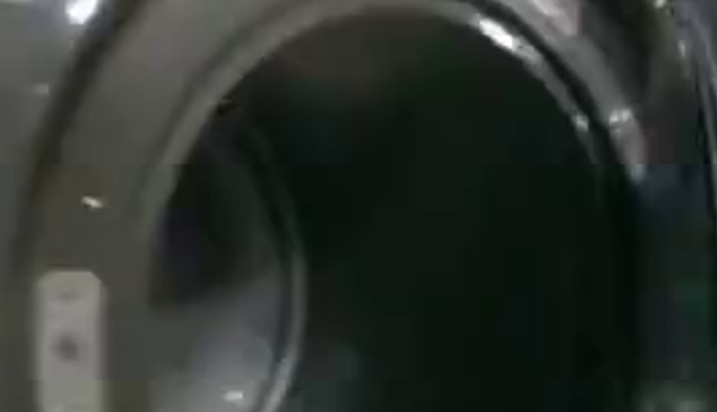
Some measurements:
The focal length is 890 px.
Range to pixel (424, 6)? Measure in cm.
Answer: It's about 61.1cm away.
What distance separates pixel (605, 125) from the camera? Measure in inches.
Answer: Depth: 27.8in.
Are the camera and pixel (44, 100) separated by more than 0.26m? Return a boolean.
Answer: true
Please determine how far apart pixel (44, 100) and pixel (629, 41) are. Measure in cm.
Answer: My estimate is 44.2cm.
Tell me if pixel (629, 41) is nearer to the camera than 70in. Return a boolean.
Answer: true
